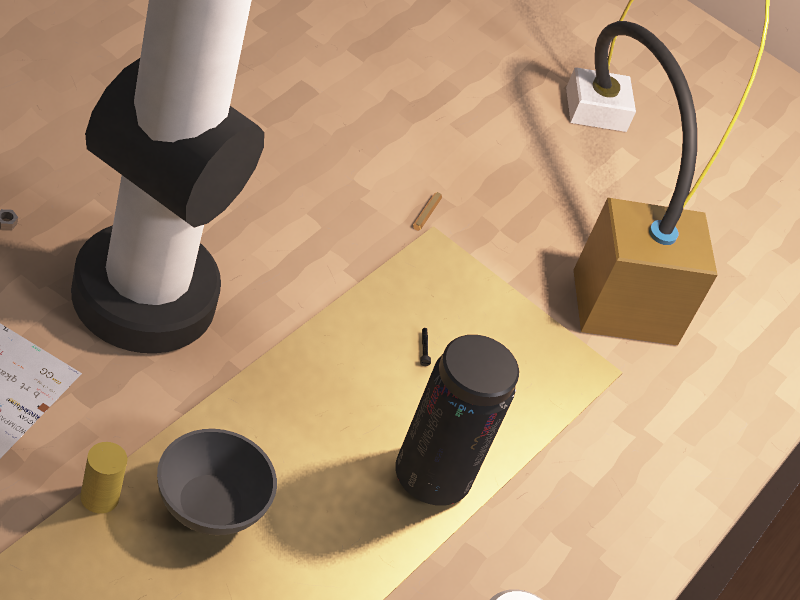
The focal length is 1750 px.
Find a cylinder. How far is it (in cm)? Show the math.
Pixel: (103, 477)
Edges: (84, 474), (122, 481)
Apparent span = √((122 − 84)² + (481 − 474)²) = 39 px
Actual span ≈ 2.8 cm
Depth = focal length × actual span / apparent span = 1750 × 2.8 / 39 = 125.6 cm
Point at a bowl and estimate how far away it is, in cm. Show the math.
Pixel: (216, 481)
Edges: (158, 482), (276, 482)
Apparent span = 276 − 158 = 118 px
Actual span ≈ 8.8 cm
Depth = focal length × actual span / apparent span = 1750 × 8.8 / 118 = 130.5 cm
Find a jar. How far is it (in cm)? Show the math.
Pixel: (457, 419)
Edges: (419, 402), (494, 437)
Apparent span = √((494 − 419)² + (437 − 402)²) = 83 px
Actual span ≈ 6.2 cm
Depth = focal length × actual span / apparent span = 1750 × 6.2 / 83 = 130.7 cm
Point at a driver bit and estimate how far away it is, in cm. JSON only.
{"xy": [427, 211], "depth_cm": 158.2}
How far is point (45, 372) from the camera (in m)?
1.37
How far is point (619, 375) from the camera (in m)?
1.51
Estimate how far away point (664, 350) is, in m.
1.55
